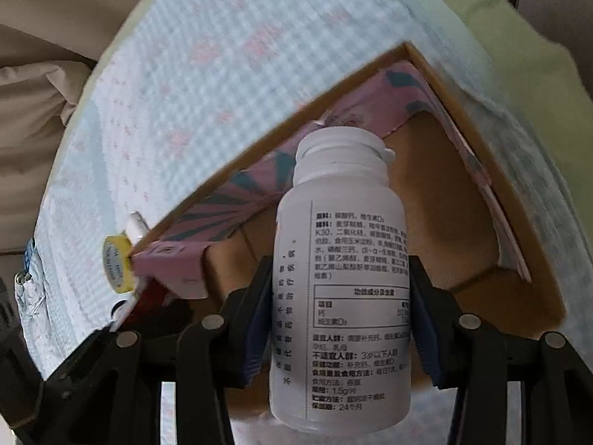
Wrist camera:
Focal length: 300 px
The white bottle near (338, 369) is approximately 46 mm in width.
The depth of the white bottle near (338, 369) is 76 mm.
